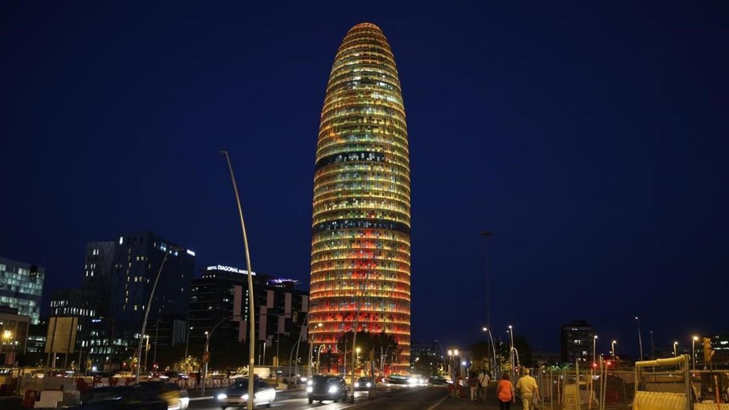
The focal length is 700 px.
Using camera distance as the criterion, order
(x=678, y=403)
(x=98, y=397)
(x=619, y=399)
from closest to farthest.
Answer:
(x=678, y=403)
(x=98, y=397)
(x=619, y=399)

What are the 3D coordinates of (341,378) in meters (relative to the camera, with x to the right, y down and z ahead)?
(-1.39, 10.57, 42.88)

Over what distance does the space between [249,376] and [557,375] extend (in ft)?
82.0

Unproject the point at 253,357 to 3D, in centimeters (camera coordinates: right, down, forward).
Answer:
(-369, 507, 2342)

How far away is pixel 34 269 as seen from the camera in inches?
1874

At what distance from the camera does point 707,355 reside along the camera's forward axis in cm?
1995

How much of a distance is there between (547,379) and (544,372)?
2.03m

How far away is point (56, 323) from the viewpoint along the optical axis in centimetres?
3167

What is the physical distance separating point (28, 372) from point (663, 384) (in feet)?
193

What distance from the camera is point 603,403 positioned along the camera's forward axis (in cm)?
2161

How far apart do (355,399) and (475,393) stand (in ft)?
27.2

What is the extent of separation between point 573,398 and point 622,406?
3.50 metres

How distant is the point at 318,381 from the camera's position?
41.4 meters

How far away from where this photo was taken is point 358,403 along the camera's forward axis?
40.6 m

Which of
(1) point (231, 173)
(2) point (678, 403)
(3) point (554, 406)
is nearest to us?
(2) point (678, 403)

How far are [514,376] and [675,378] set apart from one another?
145 ft

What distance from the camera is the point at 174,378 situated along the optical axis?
3137 inches

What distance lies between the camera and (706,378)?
2536 cm

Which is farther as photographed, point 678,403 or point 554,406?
point 554,406

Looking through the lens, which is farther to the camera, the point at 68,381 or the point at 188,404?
the point at 68,381

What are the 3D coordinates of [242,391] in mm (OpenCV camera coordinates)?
(-5968, 9093, 34344)

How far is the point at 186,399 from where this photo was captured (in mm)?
30438

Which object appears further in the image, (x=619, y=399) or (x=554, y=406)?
(x=554, y=406)
